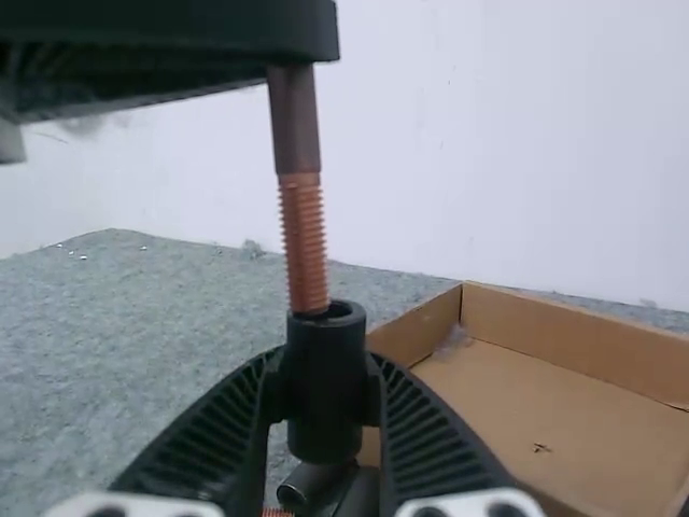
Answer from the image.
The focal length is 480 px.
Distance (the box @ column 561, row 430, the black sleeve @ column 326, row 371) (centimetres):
21.3
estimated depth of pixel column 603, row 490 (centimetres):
23.0
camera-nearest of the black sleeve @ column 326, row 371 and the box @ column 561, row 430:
black sleeve
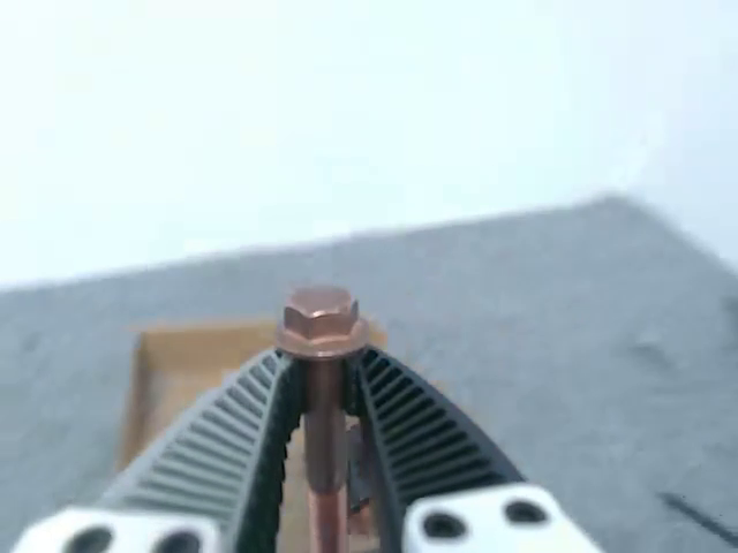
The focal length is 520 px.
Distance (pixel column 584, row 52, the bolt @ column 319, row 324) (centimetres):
49.1
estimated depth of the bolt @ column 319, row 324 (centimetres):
11.5
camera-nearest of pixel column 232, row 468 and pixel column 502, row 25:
pixel column 232, row 468
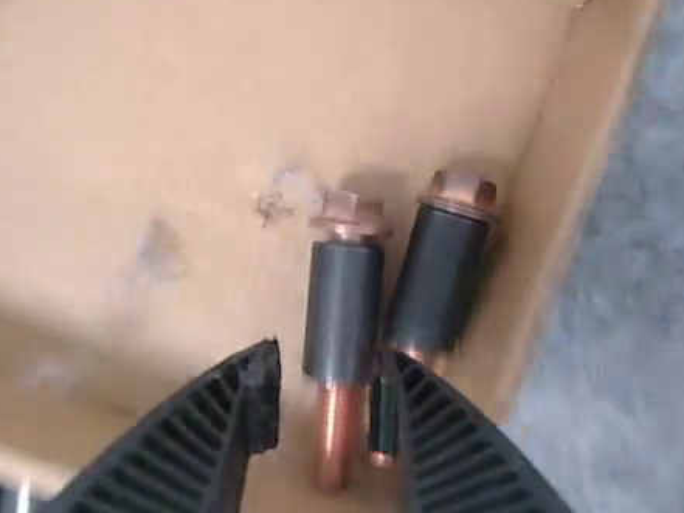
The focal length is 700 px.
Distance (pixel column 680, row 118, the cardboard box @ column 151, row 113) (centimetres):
13.9
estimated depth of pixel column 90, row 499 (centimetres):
9.0
